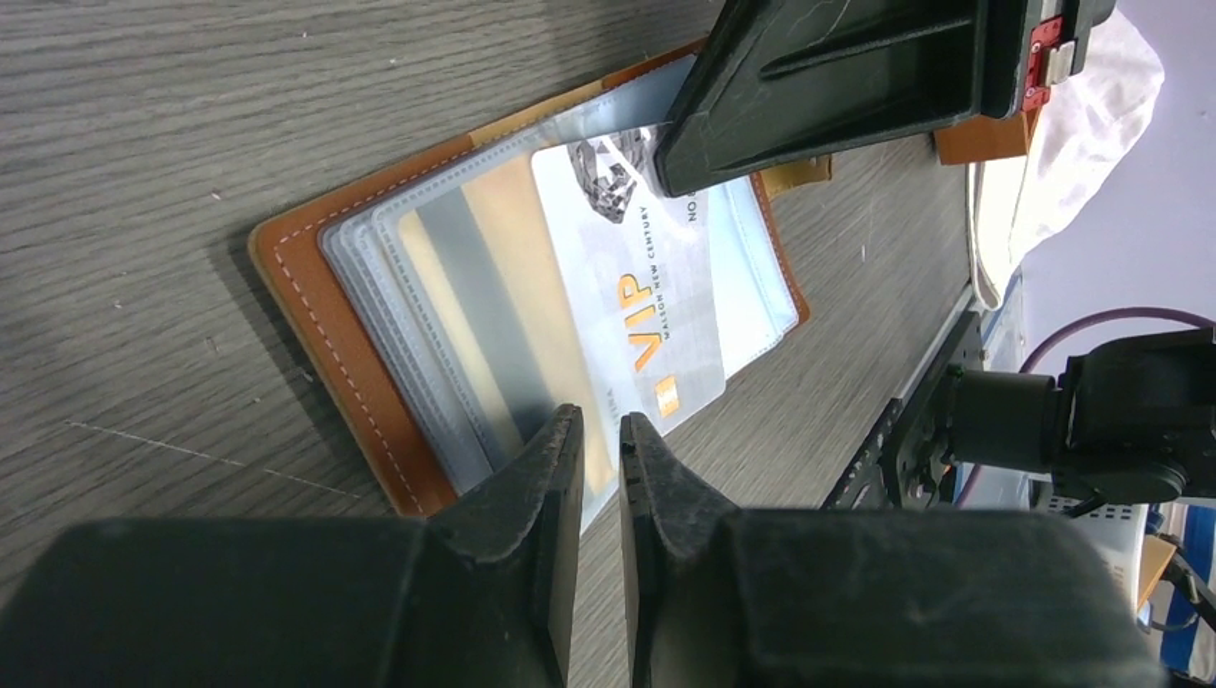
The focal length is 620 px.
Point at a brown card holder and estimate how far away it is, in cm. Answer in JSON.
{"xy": [284, 247], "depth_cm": 10.8}
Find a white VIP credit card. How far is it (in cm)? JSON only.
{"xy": [627, 232], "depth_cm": 16.2}
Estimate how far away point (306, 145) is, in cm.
11.7
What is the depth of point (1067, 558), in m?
0.033
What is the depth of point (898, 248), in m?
0.363
